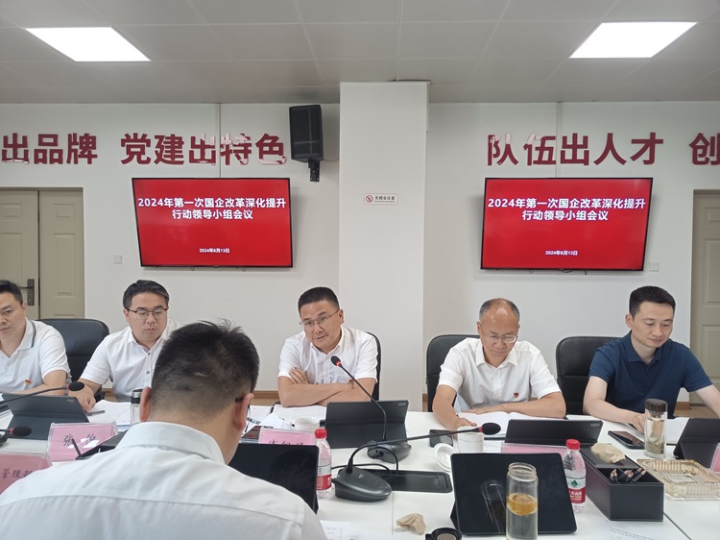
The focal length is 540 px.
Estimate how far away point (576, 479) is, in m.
1.38
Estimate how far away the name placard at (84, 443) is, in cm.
171.1
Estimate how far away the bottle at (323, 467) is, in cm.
147.5
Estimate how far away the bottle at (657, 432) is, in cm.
178.0
